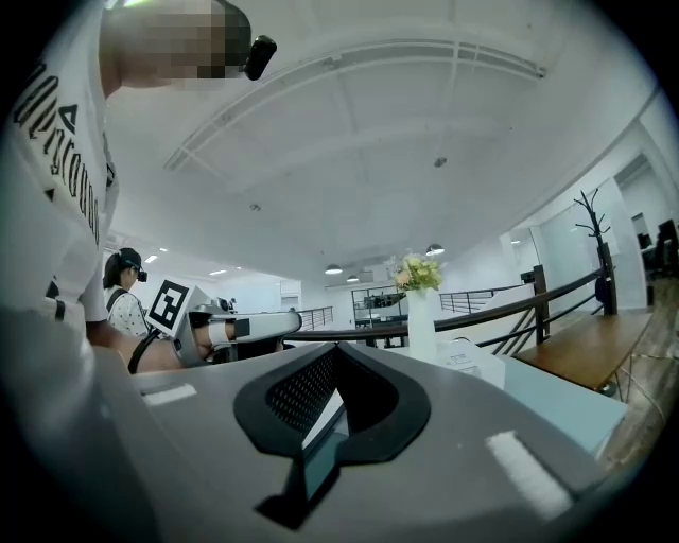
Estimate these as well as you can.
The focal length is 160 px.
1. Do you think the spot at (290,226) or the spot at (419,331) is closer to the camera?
The spot at (419,331)
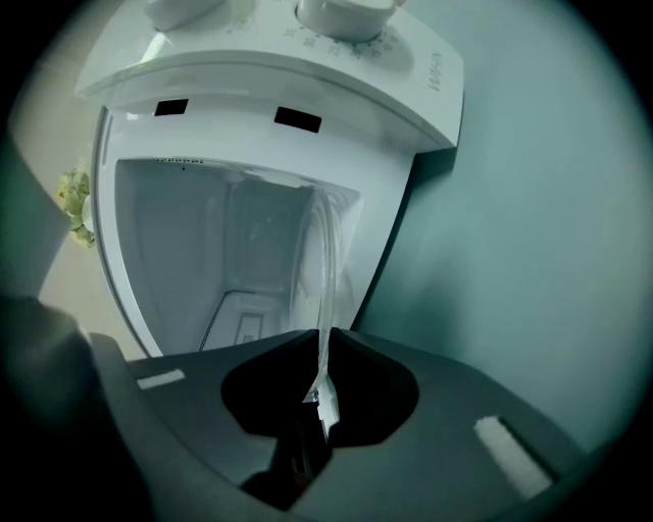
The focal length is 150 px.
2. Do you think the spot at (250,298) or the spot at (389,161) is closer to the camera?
The spot at (389,161)
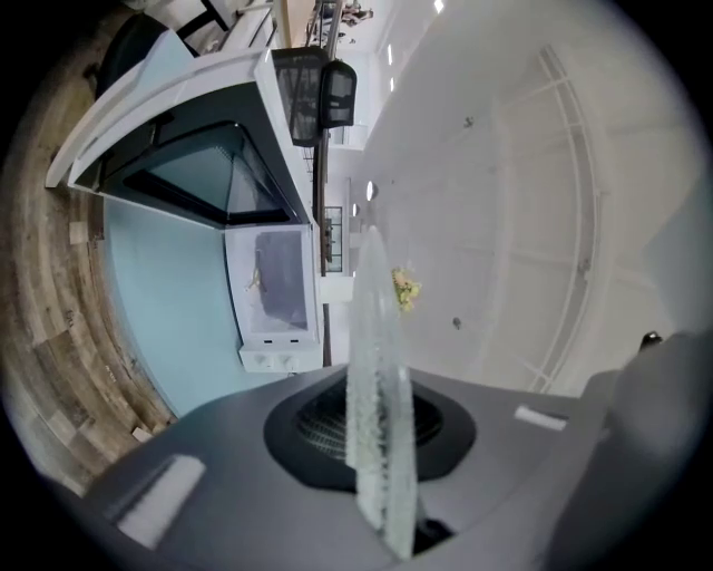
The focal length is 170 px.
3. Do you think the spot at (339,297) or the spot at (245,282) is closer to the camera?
The spot at (245,282)
